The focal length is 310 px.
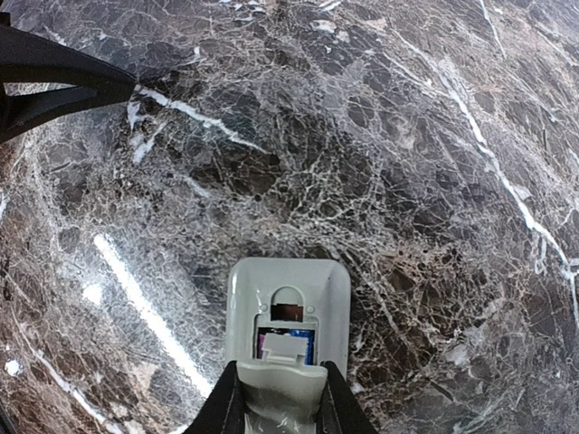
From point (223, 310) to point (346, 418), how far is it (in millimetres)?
84

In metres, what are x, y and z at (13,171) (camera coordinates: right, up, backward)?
(-0.191, 0.033, -0.162)

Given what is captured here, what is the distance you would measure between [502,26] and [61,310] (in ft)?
1.182

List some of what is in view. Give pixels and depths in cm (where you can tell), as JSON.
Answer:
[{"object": "blue battery", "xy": [308, 336]}, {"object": "remote control", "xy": [288, 287], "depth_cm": 11.4}]

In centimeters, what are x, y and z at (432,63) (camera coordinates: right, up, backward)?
(9.4, 9.5, -16.0)

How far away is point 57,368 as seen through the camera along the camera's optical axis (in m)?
0.129

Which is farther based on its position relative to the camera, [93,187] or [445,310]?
[93,187]

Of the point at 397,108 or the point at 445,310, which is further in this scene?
the point at 397,108

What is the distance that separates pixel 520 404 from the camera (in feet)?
0.362

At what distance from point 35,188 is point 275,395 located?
188 millimetres

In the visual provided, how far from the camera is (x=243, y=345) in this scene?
0.364 ft

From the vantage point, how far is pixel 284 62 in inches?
6.49

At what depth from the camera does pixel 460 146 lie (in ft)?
0.480

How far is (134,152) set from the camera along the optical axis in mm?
157

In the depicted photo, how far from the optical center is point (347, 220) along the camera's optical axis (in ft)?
0.461

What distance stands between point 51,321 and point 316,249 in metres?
0.153

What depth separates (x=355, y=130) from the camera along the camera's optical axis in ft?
0.497

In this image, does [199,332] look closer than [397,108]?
Yes
